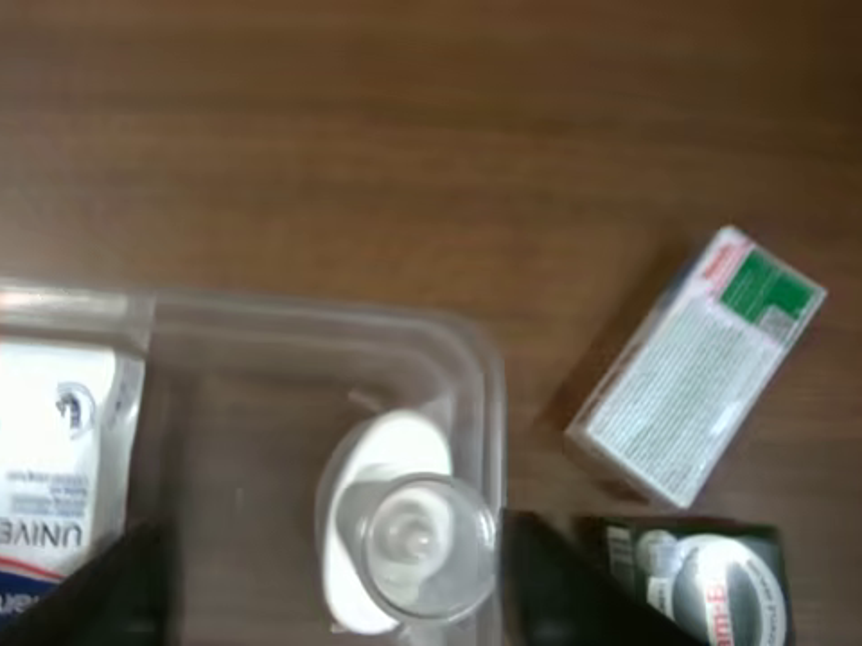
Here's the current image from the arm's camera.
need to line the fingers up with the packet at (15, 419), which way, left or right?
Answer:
Should be left.
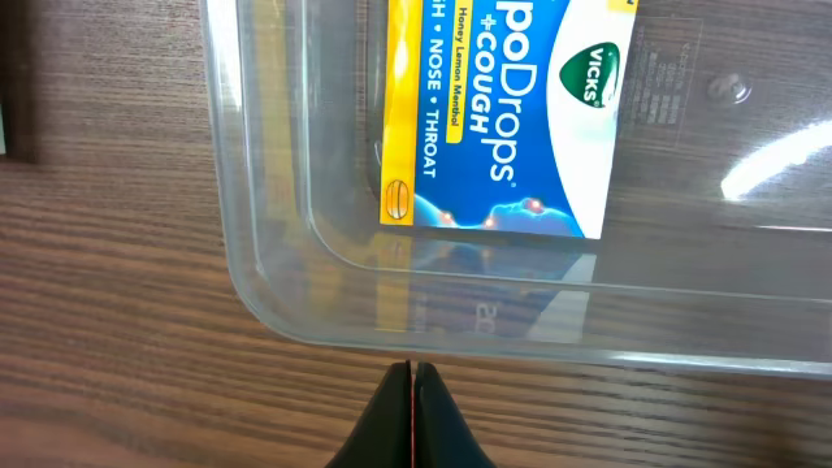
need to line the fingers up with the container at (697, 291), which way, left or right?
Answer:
Should be right.
